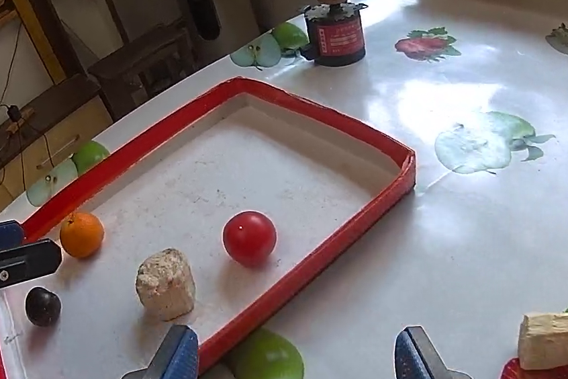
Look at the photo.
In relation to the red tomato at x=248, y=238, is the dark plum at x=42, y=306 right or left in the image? left
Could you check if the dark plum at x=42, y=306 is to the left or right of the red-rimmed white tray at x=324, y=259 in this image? left
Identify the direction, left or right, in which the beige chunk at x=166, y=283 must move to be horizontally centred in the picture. right
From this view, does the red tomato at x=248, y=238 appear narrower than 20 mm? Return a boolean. false
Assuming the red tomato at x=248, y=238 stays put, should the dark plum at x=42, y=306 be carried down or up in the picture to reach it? up
